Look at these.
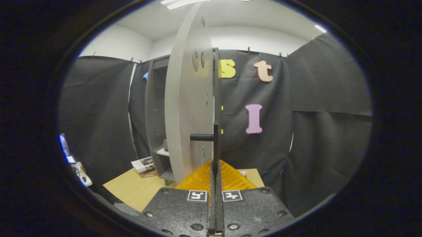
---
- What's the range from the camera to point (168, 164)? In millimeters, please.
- 679 millimeters
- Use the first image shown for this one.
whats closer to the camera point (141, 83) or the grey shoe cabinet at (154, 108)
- The grey shoe cabinet at (154, 108)
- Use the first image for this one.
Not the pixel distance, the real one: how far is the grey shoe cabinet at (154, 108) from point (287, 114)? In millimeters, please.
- 1153 millimeters
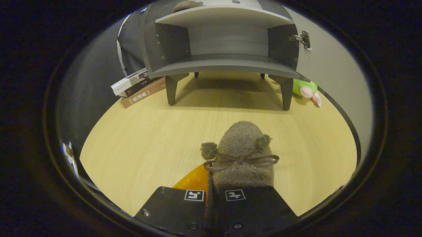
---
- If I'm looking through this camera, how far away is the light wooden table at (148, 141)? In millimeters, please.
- 226 millimeters
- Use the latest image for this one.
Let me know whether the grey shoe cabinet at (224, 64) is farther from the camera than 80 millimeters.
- Yep
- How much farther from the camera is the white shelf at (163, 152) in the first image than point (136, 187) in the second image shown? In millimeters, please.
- 429 millimeters
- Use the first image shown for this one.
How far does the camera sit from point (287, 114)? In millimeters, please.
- 928 millimeters
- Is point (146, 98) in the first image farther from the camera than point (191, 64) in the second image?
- Yep
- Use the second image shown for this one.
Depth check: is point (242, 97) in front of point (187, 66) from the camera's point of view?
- Nope
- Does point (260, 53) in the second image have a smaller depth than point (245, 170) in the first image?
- Yep
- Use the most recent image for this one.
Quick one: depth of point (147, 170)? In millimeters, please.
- 167 millimeters
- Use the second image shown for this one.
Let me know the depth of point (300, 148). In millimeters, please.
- 167 millimeters
